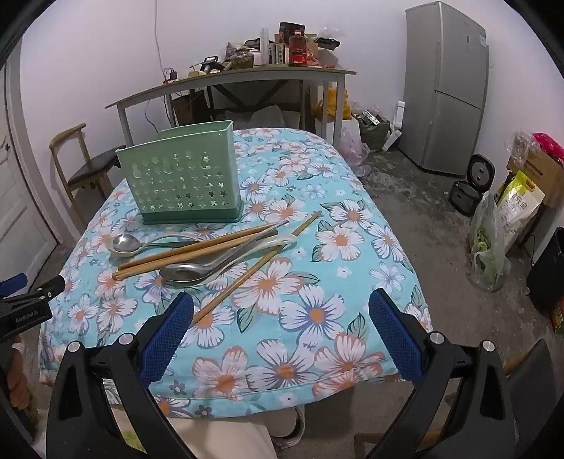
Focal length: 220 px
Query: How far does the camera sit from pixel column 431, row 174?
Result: It's roughly 1558 mm from the lens.
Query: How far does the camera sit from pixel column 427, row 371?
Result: It's roughly 48 mm from the lens.
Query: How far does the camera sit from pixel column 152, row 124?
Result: It's roughly 1706 mm from the lens.
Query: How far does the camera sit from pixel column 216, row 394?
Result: It's roughly 160 mm from the lens.
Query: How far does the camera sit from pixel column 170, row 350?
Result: It's roughly 76 mm from the lens.
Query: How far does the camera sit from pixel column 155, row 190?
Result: It's roughly 293 mm from the lens.
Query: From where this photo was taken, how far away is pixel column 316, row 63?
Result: Pixel column 316, row 63 sits about 1238 mm away.
